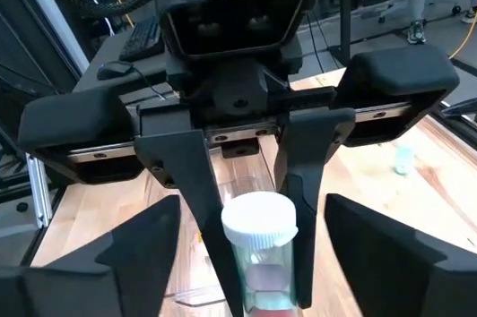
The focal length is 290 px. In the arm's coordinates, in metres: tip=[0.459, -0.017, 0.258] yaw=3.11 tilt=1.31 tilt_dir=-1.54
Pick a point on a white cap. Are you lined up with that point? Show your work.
White cap: at (257, 214)
Spot straight below the gripper: (258, 210)
Offset right in the image: about -0.001 m
Offset up in the image: about -0.002 m
Image right, in the arm's axes = (cos(yaw), sin(yaw)) = (cos(3.11), sin(3.11)) = (-1.000, 0.032)
Image up, in the arm's axes = (-sin(yaw), cos(yaw)) = (-0.032, -1.000)
Move = offset right * image right + offset up * image up = -0.001 * (-1.000, 0.032) + (-0.002) * (-0.032, -1.000) = (0.001, 0.002) m
Goal = tip + move = (0.459, -0.017) + (0.001, 0.002) = (0.460, -0.015) m
Distance to move = sqrt(0.001^2 + 0.002^2) = 0.002 m
Lined up (within 0.02 m)? 0.002 < 0.02, so yes
